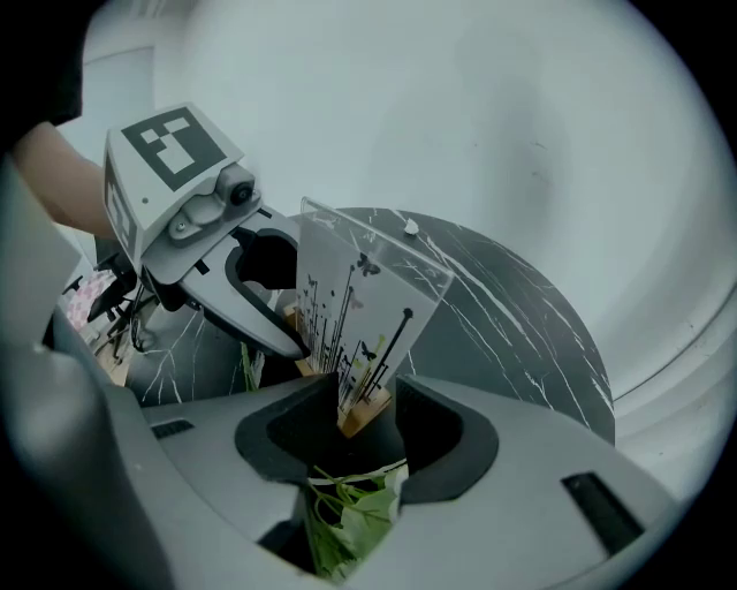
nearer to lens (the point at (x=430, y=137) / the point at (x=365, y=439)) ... The point at (x=365, y=439)
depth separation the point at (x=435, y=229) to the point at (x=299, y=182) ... 22 centimeters
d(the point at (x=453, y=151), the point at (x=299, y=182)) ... 60 centimeters
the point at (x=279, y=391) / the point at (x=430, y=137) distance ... 59 centimeters
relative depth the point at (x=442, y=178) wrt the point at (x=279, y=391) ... 35 centimeters
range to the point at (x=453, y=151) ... 36 centimeters
